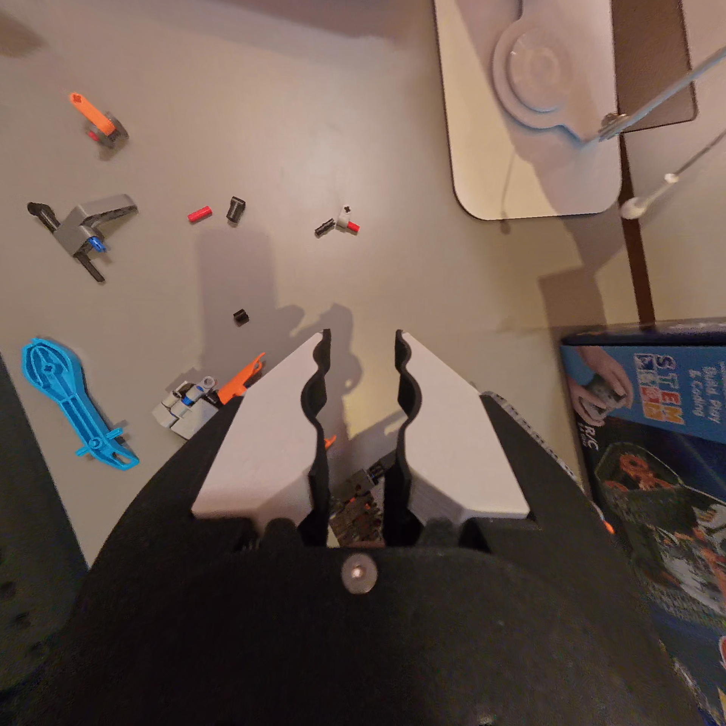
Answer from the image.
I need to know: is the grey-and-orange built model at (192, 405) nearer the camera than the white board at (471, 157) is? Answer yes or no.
Yes.
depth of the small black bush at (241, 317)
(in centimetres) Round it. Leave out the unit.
22
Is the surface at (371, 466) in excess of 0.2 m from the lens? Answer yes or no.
Yes.
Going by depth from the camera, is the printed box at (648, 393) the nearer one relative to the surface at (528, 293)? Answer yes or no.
Yes.
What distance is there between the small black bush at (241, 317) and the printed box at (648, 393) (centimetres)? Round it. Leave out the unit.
29
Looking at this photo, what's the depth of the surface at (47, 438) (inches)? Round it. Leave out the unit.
8
